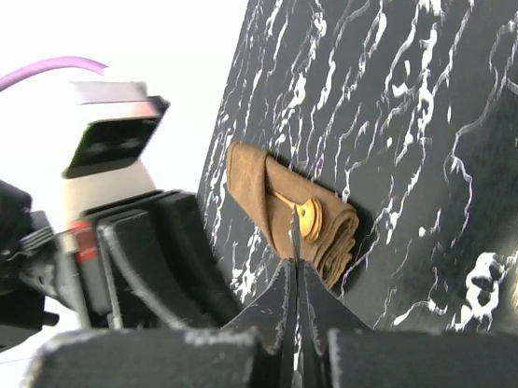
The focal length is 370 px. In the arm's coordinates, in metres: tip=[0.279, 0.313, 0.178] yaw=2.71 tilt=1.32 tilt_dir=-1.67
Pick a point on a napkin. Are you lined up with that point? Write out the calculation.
Napkin: pixel (266, 199)
Where the gripper would land if lowered straight down: (492, 290)
Gap right in the picture: about -0.237 m
Gap up in the picture: about 0.129 m
Picture right, in the arm's axes = (cos(yaw), sin(yaw)) = (cos(2.71), sin(2.71)) = (-0.908, 0.418)
Picture up, in the arm's axes = (-sin(yaw), cos(yaw)) = (-0.418, -0.908)
Move = gap right * picture right + gap up * picture up = -0.237 * (-0.908, 0.418) + 0.129 * (-0.418, -0.908) = (0.161, -0.216) m
Goal = tip + move = (0.279, 0.313) + (0.161, -0.216) = (0.440, 0.097) m
Length of the move = sqrt(0.161^2 + (-0.216)^2) = 0.269 m
Lined up (within 0.02 m)? 0.269 >= 0.02, so no
